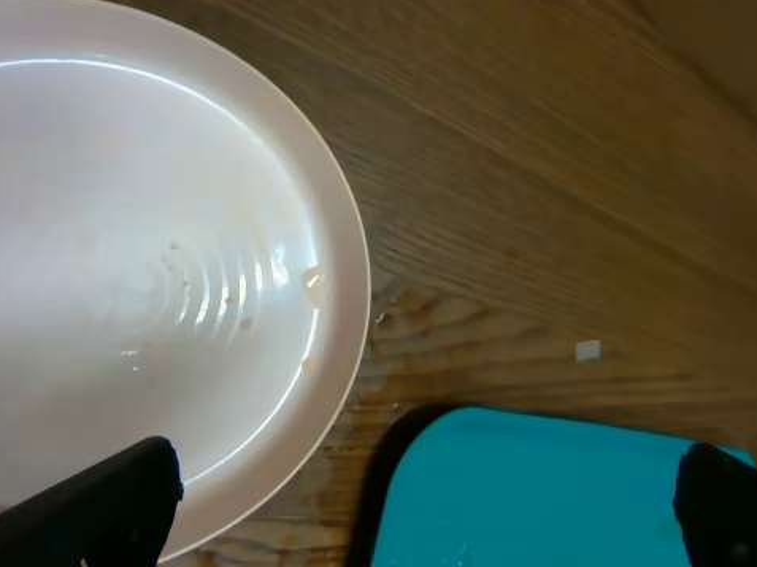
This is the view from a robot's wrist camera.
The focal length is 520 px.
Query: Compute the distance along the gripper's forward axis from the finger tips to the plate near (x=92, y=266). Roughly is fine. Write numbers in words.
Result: ten centimetres
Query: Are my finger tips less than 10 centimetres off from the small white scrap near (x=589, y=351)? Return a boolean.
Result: false
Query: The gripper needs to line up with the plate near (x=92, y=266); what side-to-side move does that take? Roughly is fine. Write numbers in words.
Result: left: twelve centimetres
